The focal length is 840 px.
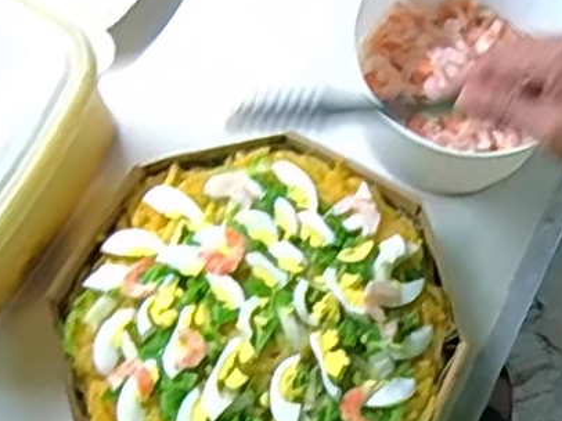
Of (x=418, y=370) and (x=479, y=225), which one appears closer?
(x=418, y=370)

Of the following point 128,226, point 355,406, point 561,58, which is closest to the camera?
point 561,58

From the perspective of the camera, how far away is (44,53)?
547 mm

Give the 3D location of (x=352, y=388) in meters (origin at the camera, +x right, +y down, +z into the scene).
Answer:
(0.045, 0.113, 0.525)

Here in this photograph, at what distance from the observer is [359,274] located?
53.9cm

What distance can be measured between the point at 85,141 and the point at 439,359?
0.942 feet

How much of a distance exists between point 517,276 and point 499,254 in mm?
22

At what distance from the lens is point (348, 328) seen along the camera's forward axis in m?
0.53

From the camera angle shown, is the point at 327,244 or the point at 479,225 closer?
the point at 327,244

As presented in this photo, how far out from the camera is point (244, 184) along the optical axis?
1.887ft

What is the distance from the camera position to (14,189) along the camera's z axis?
20.53 inches

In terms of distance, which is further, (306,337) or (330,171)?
(330,171)

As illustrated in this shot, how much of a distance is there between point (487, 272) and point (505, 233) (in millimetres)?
33

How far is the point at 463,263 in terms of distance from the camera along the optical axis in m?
0.60

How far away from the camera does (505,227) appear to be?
0.61m

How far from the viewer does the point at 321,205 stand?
1.883 ft

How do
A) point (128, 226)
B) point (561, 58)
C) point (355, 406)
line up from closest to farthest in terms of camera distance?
1. point (561, 58)
2. point (355, 406)
3. point (128, 226)

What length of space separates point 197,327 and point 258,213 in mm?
86

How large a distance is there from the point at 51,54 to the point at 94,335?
17.7cm

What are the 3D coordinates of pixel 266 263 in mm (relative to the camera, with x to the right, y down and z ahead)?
(-9, 35, 549)

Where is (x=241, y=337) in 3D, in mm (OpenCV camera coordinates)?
(-24, 80, 529)

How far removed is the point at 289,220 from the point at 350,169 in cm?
6.0

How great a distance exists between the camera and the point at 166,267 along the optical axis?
0.55 metres
